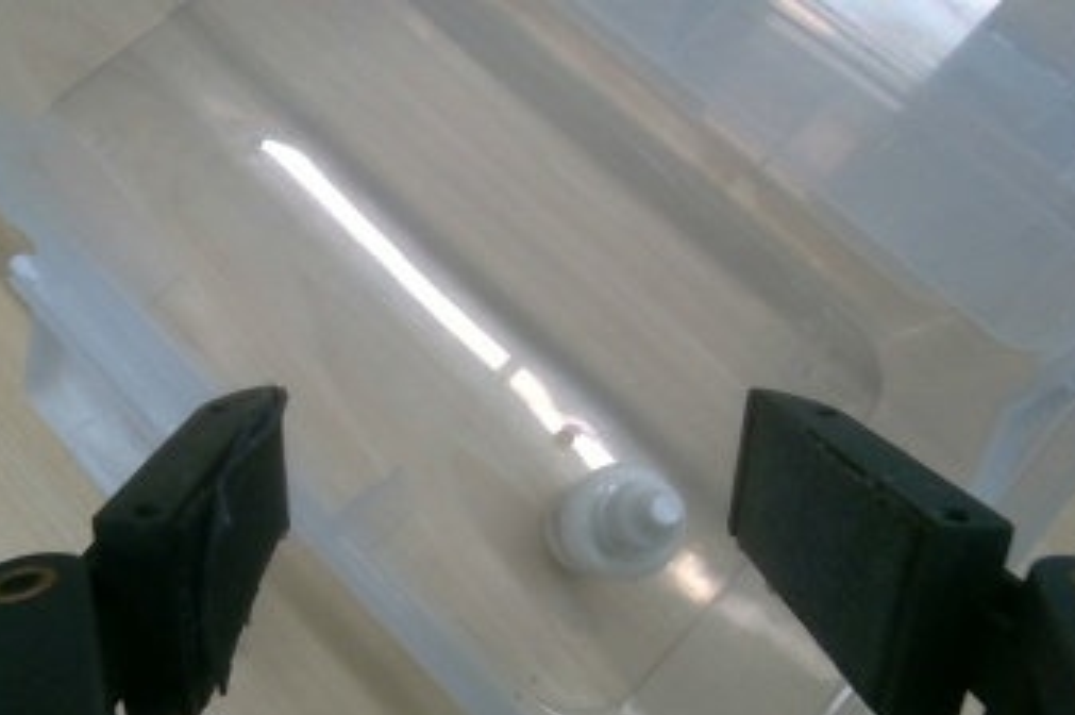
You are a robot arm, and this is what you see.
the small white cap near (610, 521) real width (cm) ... 4
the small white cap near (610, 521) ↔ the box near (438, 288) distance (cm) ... 10
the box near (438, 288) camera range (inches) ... 10
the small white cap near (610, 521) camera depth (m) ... 0.23
